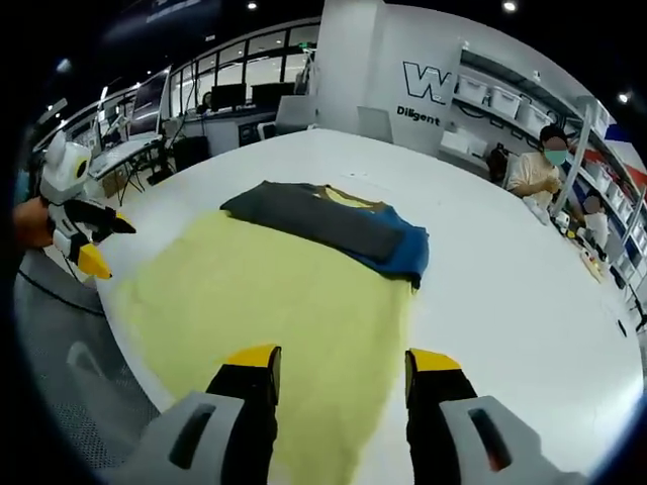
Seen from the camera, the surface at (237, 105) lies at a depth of 2176 millimetres.
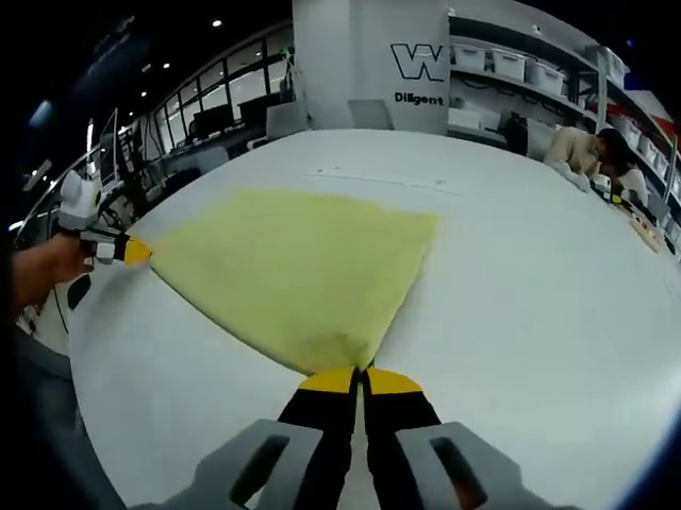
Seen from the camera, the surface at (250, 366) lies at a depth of 138 millimetres.
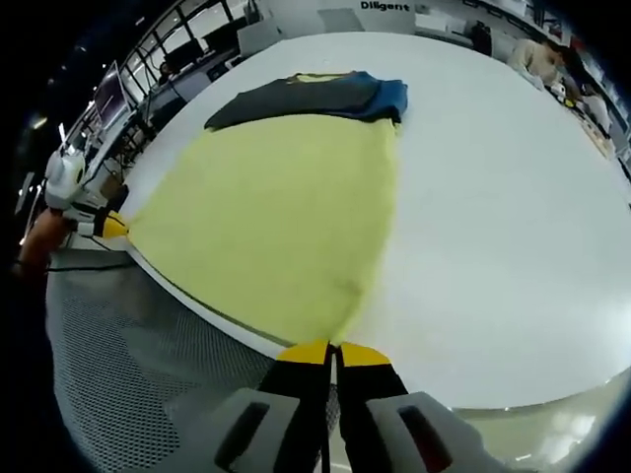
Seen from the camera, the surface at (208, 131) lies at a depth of 303 millimetres.
